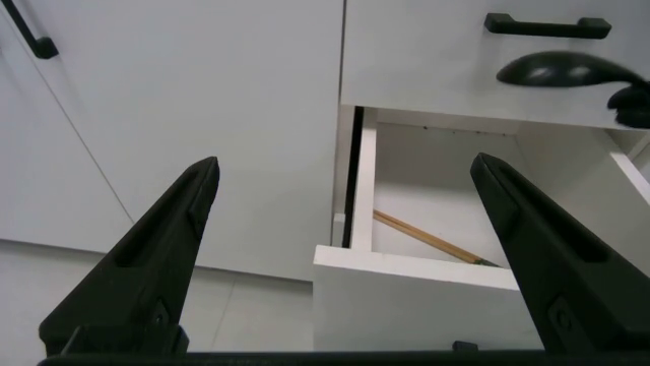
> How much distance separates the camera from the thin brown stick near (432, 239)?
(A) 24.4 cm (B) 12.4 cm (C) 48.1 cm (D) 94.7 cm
(C)
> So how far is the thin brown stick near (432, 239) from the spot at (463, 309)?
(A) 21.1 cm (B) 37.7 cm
(A)
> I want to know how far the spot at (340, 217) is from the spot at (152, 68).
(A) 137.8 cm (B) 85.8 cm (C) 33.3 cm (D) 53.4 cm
(C)
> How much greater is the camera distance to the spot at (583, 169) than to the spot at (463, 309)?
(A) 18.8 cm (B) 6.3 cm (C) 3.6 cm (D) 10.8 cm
(A)
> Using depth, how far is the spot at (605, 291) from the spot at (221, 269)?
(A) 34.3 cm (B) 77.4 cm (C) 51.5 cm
(B)
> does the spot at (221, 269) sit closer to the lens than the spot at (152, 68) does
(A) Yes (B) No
(B)
